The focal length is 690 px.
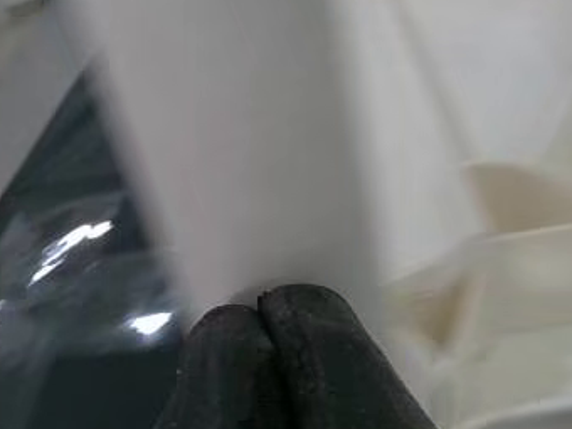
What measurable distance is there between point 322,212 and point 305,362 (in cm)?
2.8

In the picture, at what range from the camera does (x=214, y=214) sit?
0.311 feet

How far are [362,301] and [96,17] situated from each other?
0.181ft

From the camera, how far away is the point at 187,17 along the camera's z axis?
85 millimetres

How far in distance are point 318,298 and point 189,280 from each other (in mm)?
19

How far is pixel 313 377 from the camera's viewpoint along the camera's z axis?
7.0cm

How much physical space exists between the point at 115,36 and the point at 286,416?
51 millimetres

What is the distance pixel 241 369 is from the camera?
71 mm

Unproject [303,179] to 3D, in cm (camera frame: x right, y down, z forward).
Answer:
(0.2, -0.5, 9.4)

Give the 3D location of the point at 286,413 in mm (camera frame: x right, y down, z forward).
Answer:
(0, 20, 68)

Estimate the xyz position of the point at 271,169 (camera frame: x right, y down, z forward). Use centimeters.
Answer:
(-0.2, -0.6, 9.4)

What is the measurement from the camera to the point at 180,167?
3.62 inches

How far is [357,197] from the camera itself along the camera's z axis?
0.097m

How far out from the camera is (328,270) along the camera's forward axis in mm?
99

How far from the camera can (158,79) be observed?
0.287 ft

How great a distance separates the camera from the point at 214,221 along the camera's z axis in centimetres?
9.5

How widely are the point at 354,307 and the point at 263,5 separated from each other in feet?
0.149

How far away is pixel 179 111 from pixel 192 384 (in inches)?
1.42
